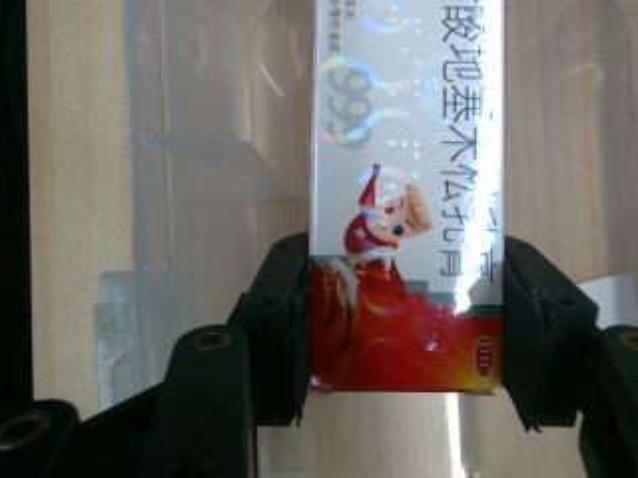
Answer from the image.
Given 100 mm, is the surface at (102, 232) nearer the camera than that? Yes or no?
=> no
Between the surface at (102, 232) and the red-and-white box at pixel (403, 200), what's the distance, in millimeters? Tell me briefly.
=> Around 153 mm.
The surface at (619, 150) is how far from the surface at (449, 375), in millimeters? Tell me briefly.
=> Estimated: 160 mm.
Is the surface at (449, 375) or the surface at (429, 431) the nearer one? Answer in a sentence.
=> The surface at (449, 375) is nearer.
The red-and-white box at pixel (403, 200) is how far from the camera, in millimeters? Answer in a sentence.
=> It's roughly 89 mm from the lens.
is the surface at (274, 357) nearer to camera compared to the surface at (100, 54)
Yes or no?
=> yes
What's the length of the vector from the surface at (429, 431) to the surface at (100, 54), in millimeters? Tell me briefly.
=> Roughly 219 mm.
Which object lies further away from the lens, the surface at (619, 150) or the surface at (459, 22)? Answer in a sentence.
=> I'd go with the surface at (619, 150).
